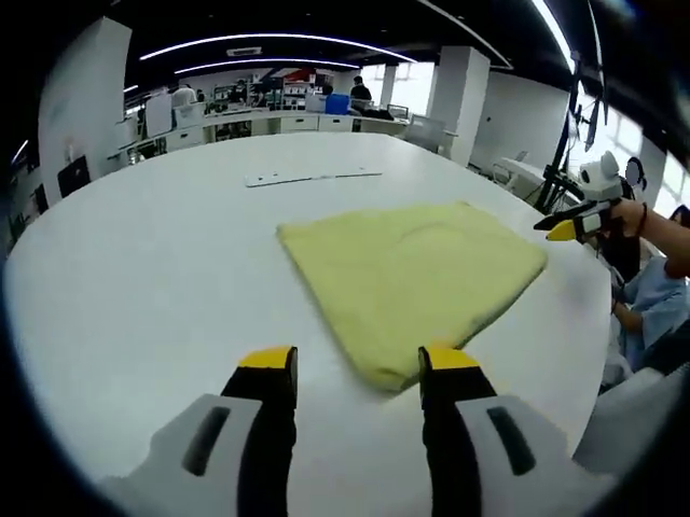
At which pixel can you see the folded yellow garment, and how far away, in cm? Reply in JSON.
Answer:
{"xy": [415, 264], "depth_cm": 24.4}

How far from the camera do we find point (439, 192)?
466 mm

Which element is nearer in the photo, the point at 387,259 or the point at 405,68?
the point at 387,259

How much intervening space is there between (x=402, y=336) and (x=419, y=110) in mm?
5635

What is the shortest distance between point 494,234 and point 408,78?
6.042m

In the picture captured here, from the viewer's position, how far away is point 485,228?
13.41 inches

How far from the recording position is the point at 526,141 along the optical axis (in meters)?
3.096

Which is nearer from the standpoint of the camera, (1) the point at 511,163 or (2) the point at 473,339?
(2) the point at 473,339

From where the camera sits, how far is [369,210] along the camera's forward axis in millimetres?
338

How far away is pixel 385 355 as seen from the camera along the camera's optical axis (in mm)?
154

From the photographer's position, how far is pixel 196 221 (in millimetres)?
269

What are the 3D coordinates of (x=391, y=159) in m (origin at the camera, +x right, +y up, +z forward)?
(0.109, 0.278, 0.631)

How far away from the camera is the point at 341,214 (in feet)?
1.046

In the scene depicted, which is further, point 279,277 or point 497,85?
point 497,85

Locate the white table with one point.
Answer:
(140, 280)

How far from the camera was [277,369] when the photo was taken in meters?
0.084

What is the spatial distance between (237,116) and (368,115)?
1577 millimetres

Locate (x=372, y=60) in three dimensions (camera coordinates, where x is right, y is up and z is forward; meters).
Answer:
(0.493, 5.548, 4.790)

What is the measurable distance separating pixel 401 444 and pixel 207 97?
6.668 metres
